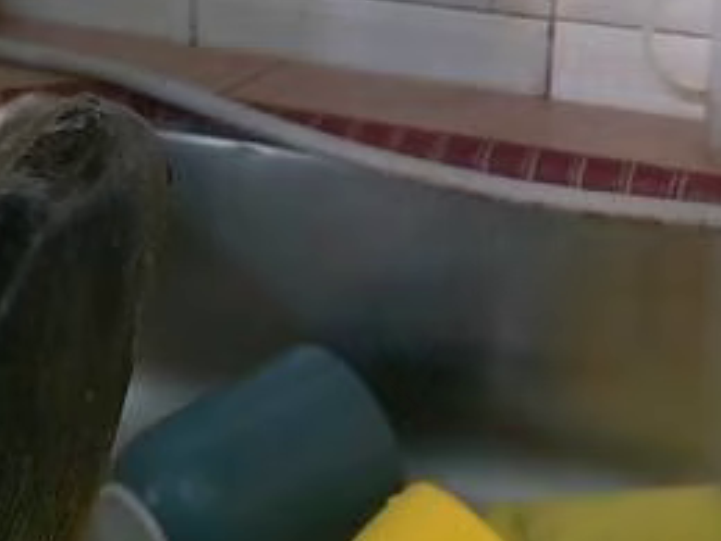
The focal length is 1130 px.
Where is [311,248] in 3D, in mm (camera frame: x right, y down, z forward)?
(-20, -10, 470)

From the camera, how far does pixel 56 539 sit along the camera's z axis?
8.1 cm

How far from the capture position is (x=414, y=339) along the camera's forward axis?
46.6 cm

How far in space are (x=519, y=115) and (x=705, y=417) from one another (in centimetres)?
14.4

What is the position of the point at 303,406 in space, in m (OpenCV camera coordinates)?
(-0.021, 0.049, 0.429)

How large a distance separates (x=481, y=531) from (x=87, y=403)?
250 millimetres

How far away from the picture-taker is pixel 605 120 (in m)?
0.466

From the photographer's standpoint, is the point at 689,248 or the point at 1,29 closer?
the point at 689,248

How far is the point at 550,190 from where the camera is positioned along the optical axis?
410 millimetres

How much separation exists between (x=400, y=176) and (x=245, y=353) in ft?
0.397

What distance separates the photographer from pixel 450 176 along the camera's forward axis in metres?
0.425

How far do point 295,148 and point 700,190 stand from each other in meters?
0.162

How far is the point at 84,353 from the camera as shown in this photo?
83 millimetres

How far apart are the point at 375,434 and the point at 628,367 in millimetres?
98

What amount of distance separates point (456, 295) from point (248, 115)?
0.114 m

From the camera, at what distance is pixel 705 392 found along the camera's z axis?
1.367 ft

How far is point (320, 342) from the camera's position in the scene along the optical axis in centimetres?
48.8

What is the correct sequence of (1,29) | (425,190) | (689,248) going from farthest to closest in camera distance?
(1,29) → (425,190) → (689,248)

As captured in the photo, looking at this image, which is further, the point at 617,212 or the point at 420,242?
the point at 420,242

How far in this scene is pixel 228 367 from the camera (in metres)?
0.511

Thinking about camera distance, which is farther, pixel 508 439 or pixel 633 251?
pixel 508 439

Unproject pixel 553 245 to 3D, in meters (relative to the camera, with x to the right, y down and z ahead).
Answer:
(0.072, -0.010, 0.419)

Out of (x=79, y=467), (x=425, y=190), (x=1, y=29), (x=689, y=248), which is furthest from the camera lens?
(x=1, y=29)
